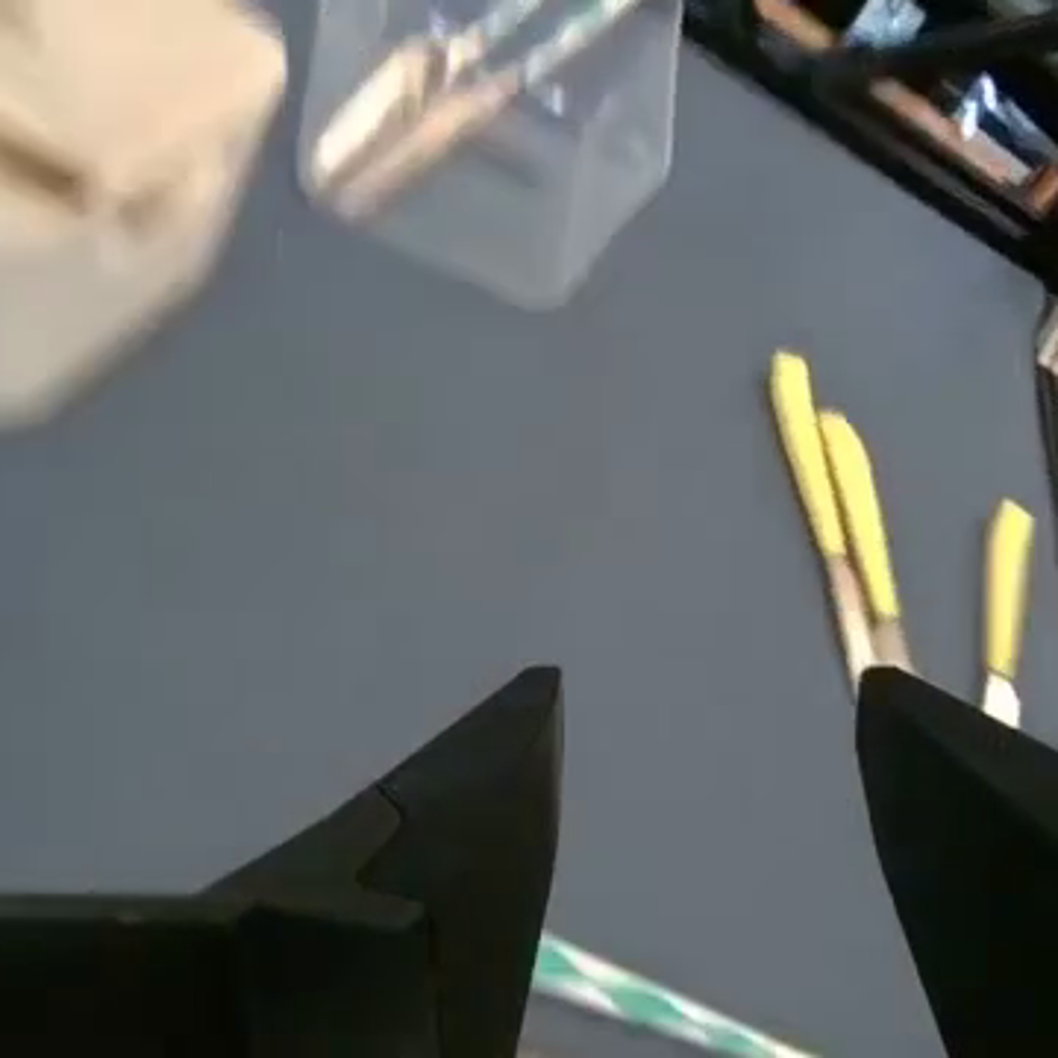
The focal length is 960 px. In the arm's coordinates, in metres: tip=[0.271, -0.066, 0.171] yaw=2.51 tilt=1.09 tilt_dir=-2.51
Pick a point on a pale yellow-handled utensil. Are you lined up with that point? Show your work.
Pale yellow-handled utensil: at (1012, 527)
Where the gripper would land if lowered straight down: (298, 1003)
Gap right in the picture ~ 0.302 m
Gap up in the picture ~ 0.247 m
Picture right, in the arm's axes = (cos(yaw), sin(yaw)) = (cos(2.51), sin(2.51)) = (-0.807, 0.590)
Picture up, in the arm's axes = (-sin(yaw), cos(yaw)) = (-0.590, -0.807)
Move = gap right * picture right + gap up * picture up = 0.302 * (-0.807, 0.590) + 0.247 * (-0.590, -0.807) = (-0.389, -0.021) m
Target = tip + move = (0.271, -0.066) + (-0.389, -0.021) = (-0.118, -0.087) m
Length of the move = sqrt((-0.389)**2 + (-0.021)**2) = 0.390 m
Lined up (within 0.02 m)? 0.390 >= 0.02, so no
